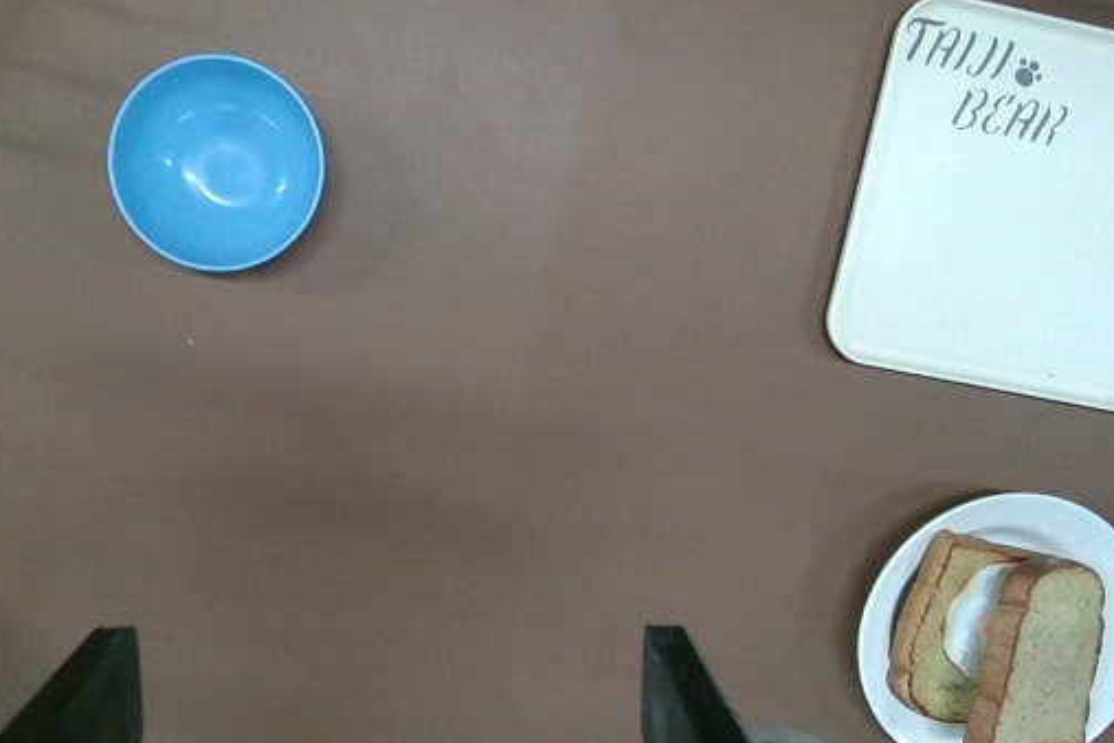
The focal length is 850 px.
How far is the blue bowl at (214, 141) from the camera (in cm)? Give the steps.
Physical size ≈ 13.5 cm
Edge pixels: (108, 163), (324, 163)
Apparent size = 324 - 108 = 216 px
Distance from the camera = focal length × physical size / apparent size = 850 × 13.5 / 216 = 53.1 cm
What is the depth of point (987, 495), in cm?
63.6
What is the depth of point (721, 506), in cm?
62.6
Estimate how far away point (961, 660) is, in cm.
61.1
